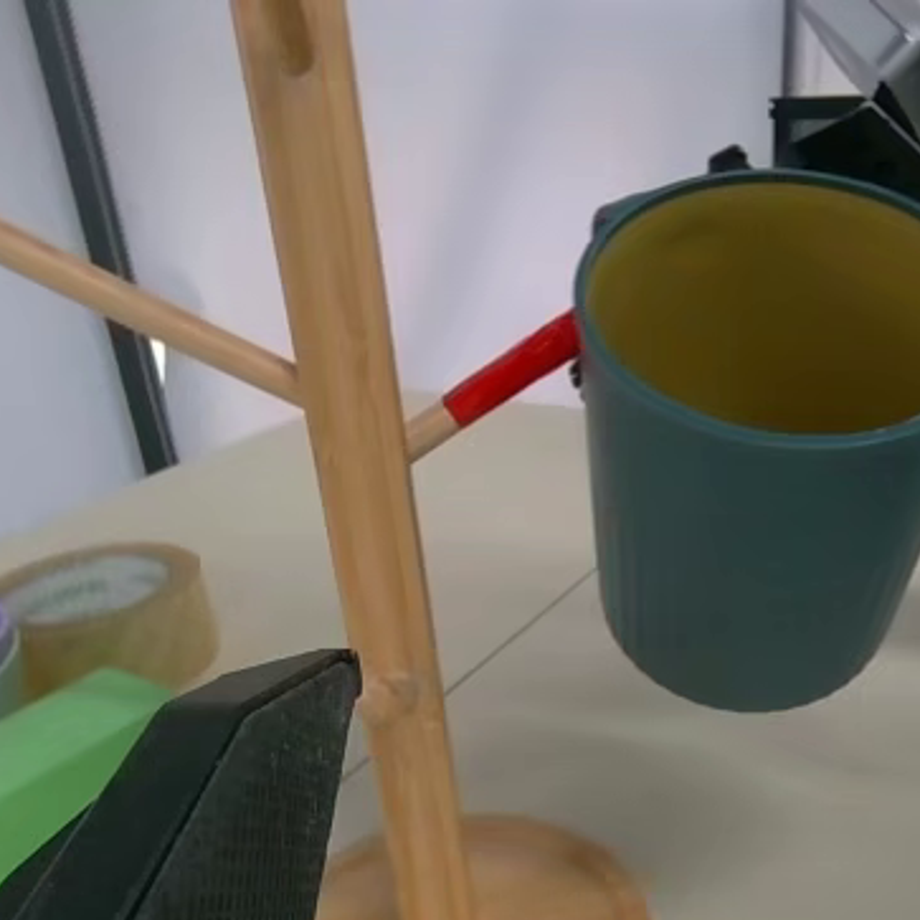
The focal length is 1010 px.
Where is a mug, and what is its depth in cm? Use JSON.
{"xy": [784, 457], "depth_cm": 18.5}
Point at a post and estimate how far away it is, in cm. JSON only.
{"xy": [361, 482], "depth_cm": 22.6}
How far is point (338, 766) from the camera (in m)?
0.10
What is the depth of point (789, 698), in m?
0.25
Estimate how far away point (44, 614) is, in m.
0.46
